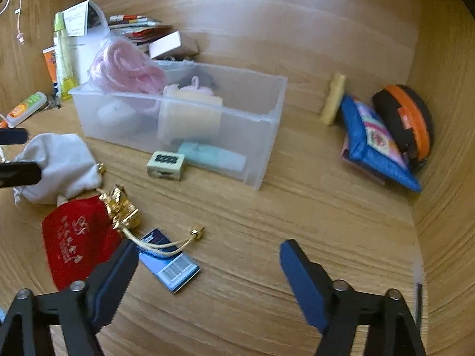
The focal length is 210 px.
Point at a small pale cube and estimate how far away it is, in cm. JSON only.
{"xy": [166, 165], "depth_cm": 20.2}
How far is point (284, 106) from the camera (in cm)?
37.6
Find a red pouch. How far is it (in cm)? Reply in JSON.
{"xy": [76, 238], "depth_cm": 12.9}
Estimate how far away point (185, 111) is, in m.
0.179
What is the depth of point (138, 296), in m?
0.127
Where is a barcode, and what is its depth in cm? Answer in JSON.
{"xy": [171, 268], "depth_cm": 13.8}
